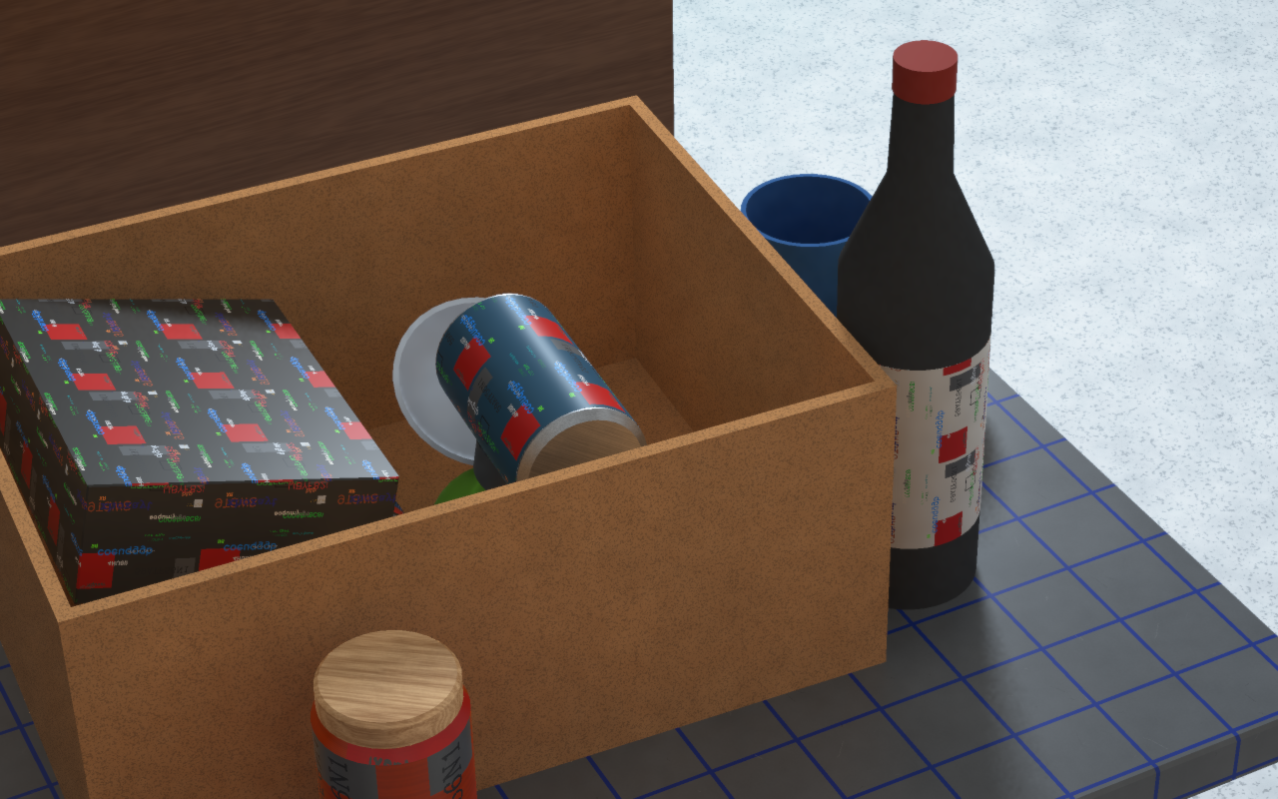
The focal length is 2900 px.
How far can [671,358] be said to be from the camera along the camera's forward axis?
161.1cm

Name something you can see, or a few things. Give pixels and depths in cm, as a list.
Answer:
- bottle (926, 330): 138.3 cm
- box (176, 437): 133.5 cm

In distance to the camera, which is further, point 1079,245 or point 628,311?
point 1079,245

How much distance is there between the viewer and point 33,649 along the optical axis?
1344 millimetres

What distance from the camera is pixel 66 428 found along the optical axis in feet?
4.343

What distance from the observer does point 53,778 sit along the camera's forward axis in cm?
139.6

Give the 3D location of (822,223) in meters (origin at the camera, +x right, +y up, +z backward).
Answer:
(0.107, 0.103, -1.693)

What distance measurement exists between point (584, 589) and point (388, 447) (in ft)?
0.951

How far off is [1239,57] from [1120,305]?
55.5cm

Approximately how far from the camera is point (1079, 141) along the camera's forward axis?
3264 mm

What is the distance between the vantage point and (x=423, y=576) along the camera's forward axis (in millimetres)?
1297

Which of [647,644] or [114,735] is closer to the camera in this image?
[114,735]

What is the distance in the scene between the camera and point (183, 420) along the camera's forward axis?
53.26 inches

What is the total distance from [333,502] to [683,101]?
6.796 feet

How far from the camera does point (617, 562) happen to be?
1341mm

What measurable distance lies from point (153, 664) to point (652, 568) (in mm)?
239

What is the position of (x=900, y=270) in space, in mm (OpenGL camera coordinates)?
(124, 61, -1374)

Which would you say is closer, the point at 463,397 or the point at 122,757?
the point at 122,757
